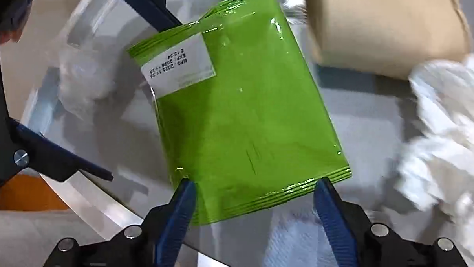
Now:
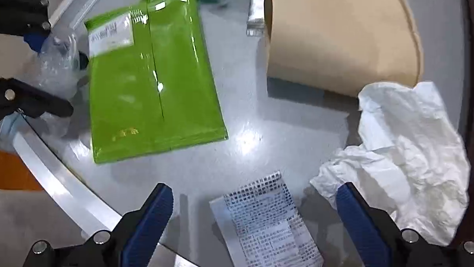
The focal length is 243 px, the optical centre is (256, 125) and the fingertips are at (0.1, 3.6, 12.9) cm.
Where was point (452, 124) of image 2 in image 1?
out of view
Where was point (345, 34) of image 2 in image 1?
[398, 13]
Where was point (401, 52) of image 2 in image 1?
[449, 29]
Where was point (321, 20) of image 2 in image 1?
[373, 0]
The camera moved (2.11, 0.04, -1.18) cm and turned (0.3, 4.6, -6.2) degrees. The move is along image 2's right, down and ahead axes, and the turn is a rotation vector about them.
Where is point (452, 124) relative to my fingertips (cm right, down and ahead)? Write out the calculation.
Same point in image 1: out of view, so can't triangulate
Depth by eye ≈ 14.4 cm
Right of the camera ≈ 15.5 cm
Down from the camera ≈ -0.1 cm
Offset = (right, down, depth) − fingertips = (15.5, -0.1, 14.4) − (0.1, 3.6, 12.9) = (15.4, -3.7, 1.5) cm
Between the fingers? no
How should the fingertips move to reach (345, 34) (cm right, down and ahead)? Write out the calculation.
Same point in image 1: (398, 13)
Lens distortion: too large to triangulate
Depth by eye ≈ 11.4 cm
Right of the camera ≈ 4.7 cm
Down from the camera ≈ -4.8 cm
Offset = (right, down, depth) − fingertips = (4.7, -4.8, 11.4) − (0.1, 3.6, 12.9) = (4.6, -8.4, -1.5) cm
Between the fingers? no
